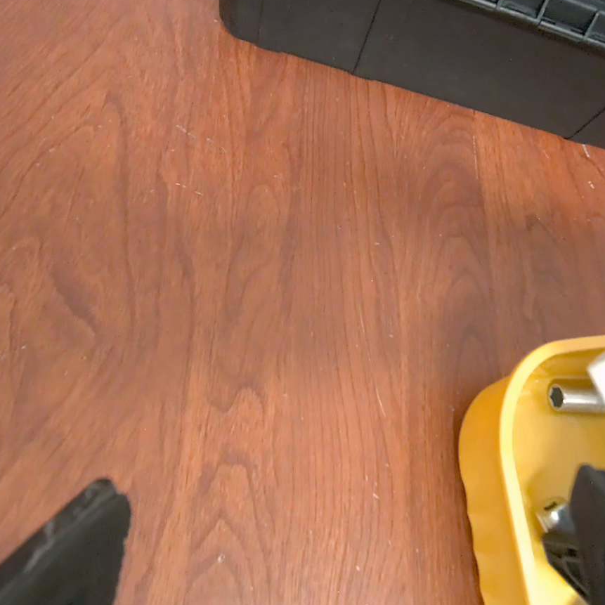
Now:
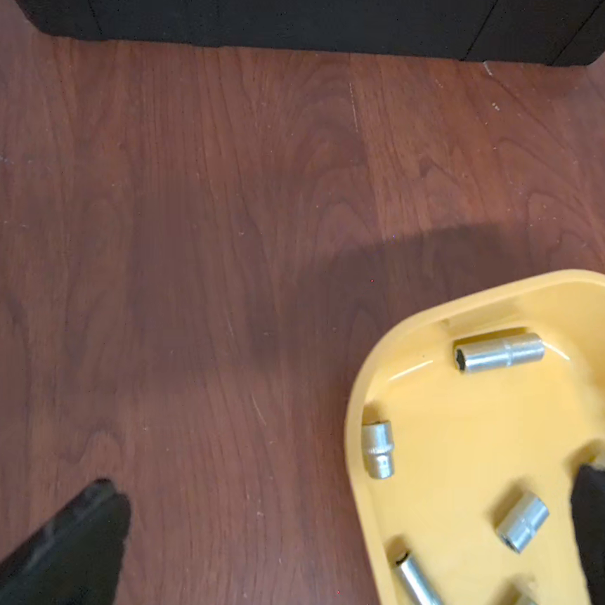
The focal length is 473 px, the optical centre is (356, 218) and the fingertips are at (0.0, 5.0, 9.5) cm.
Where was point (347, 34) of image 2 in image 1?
[483, 94]
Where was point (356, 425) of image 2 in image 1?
[508, 423]
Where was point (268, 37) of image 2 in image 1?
[415, 81]
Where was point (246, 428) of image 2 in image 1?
[369, 415]
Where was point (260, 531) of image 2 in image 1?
[374, 512]
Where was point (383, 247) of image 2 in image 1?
[492, 284]
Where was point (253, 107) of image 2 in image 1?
[393, 137]
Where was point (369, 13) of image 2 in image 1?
[511, 82]
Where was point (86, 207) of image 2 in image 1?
[251, 190]
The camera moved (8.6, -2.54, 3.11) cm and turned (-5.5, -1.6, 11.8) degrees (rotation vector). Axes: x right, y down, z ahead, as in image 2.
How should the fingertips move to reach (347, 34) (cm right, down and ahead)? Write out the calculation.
Match in image 1: (483, 94)
Lens distortion: small
Corrected for the turn = (483, 94) rotated by (5.5, 1.6, -11.8) degrees = (468, 17)
Shift in x = 468 - 347 = 121 px
Pixels from centre = 468 - 356 = 112 px
Depth = (focal length · move right - pixels from centre · move ahead) / shift = (473 · 8.6 - 112 · 3.11) / 121 = (4067.8 - 348.32) / 121 = 3719.48 / 121 = 30.7 cm
Right of the camera ≈ -0.6 cm
Down from the camera ≈ -11.2 cm
From the fingertips = (right, down, depth) - fingertips = (-0.6, -11.2, 30.7) - (0.0, 5.0, 9.5) = (-0.6, -16.2, 21.2) cm
Between the fingers? no
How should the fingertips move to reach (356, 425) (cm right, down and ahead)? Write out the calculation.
Match in image 1: (508, 423)
Lens distortion: small
Corrected for the turn = (508, 423) rotated by (5.5, 1.6, -11.8) degrees = (551, 338)
Shift in x = 551 - 356 = 195 px
Pixels from centre = 551 - 356 = 195 px
Depth = (focal length · move right - pixels from centre · move ahead) / shift = (473 · 8.6 - 195 · 3.11) / 195 = (4067.8 - 606.45) / 195 = 3461.35 / 195 = 17.8 cm
Right of the camera ≈ 0.0 cm
Down from the camera ≈ 7.2 cm
From the fingertips = (right, down, depth) - fingertips = (0.0, 7.2, 17.8) - (0.0, 5.0, 9.5) = (0.0, 2.2, 8.3) cm
Between the fingers? no
